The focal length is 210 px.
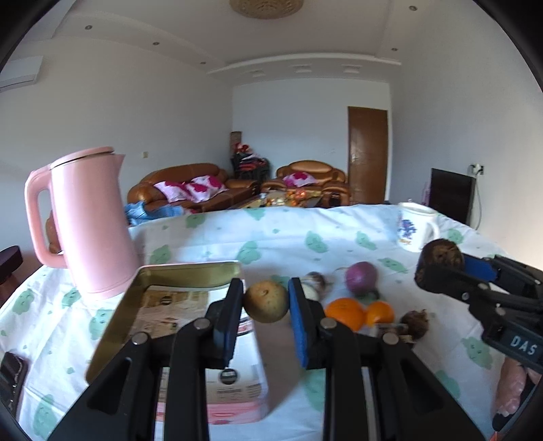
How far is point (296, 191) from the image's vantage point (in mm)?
2369

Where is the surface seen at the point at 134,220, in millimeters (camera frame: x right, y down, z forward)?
(-818, -71, 1109)

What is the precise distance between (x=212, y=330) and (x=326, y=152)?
14.553 ft

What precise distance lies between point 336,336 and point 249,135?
15.857 feet

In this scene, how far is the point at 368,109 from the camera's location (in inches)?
133.48

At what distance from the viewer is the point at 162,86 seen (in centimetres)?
233.0

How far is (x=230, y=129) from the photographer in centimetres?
429.7

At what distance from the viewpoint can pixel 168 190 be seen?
7.431 ft

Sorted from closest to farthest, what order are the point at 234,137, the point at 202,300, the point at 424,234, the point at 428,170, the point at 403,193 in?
the point at 202,300 < the point at 424,234 < the point at 428,170 < the point at 403,193 < the point at 234,137

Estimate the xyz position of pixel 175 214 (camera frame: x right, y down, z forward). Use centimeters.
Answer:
(-69.0, -13.0, 147.8)

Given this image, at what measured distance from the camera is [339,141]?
12.511 feet

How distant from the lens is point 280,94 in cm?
382.2

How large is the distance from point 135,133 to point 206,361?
9.992 ft

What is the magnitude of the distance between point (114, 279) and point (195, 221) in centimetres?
21.3

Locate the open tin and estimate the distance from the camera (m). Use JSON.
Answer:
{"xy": [190, 271], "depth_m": 0.277}

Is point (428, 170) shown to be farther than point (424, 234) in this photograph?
Yes

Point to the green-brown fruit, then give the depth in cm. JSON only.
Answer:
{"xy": [265, 301], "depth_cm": 10.6}

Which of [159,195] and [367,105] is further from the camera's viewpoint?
[367,105]

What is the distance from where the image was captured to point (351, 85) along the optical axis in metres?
3.30
